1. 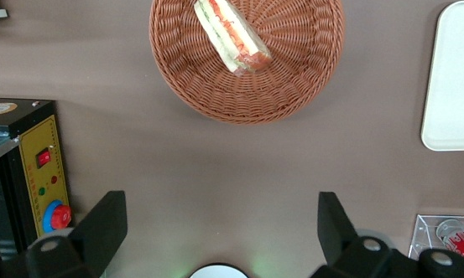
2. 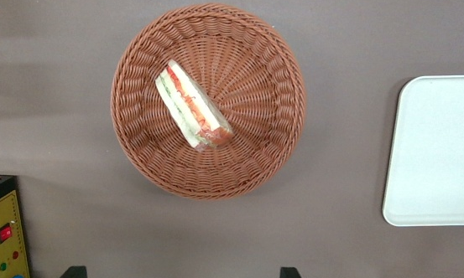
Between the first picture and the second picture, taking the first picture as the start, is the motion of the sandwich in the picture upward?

no

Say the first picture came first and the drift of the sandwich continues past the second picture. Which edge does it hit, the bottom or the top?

the bottom

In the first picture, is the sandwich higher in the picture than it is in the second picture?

yes

